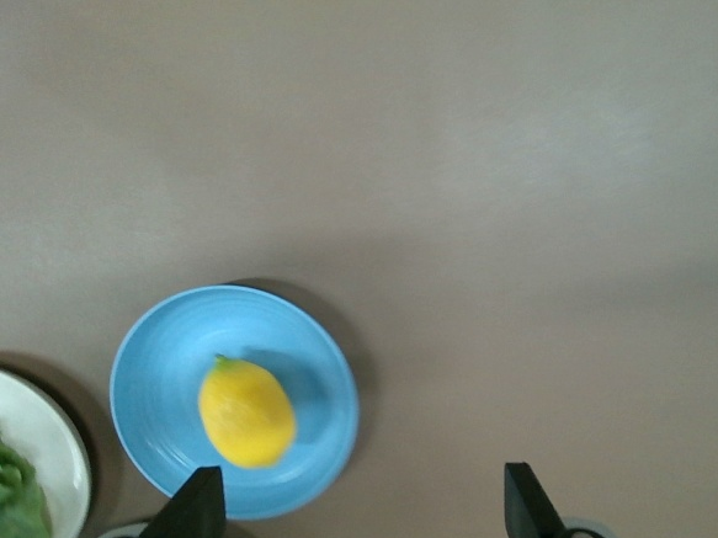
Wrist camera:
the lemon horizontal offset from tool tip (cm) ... 9.2 to the left
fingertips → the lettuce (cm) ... 41.2
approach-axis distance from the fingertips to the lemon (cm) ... 16.8
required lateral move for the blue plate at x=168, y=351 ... left
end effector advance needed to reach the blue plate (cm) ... 22.1
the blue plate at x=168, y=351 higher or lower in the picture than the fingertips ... higher
